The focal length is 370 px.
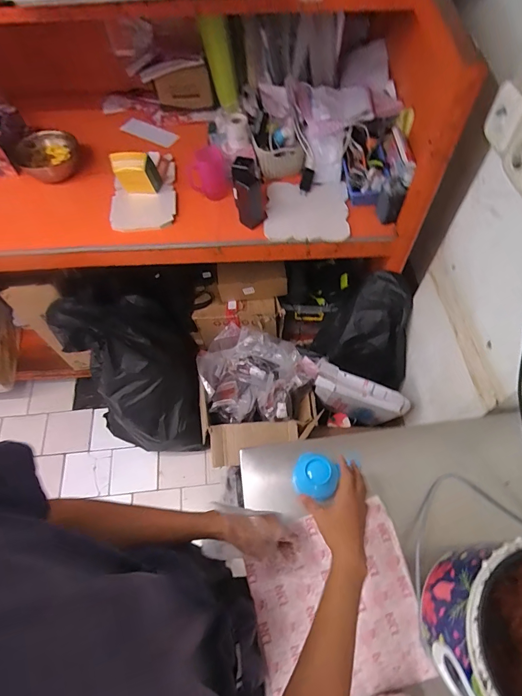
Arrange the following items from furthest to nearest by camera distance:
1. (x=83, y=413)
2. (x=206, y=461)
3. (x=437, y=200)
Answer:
(x=83, y=413) → (x=206, y=461) → (x=437, y=200)

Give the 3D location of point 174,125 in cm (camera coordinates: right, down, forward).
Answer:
(-30.7, -79.0, 149.7)

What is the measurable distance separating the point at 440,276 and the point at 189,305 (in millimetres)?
891

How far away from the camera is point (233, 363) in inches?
57.83

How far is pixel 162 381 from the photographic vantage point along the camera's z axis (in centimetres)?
137.5

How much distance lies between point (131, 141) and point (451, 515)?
1576mm

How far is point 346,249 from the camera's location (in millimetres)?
1151

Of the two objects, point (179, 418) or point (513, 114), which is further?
point (179, 418)

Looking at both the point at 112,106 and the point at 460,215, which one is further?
the point at 112,106

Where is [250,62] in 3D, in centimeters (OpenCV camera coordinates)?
(-2.6, -90.0, 134.0)

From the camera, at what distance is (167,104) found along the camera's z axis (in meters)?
1.578

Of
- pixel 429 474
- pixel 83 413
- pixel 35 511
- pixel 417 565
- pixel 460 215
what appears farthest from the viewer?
pixel 83 413

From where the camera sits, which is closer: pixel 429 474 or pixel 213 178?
pixel 429 474

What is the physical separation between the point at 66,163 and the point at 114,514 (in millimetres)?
1213

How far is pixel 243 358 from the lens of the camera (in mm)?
1461

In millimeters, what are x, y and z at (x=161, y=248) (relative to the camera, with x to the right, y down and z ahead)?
(-279, -267, 1123)

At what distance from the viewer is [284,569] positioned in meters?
0.607

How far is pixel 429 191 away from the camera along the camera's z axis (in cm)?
101.0

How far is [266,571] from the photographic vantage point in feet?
1.986

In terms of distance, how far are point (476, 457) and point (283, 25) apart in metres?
1.390

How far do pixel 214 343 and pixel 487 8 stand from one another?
1237mm

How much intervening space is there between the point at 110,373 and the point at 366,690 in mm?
1150

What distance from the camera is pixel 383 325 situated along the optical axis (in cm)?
122.8
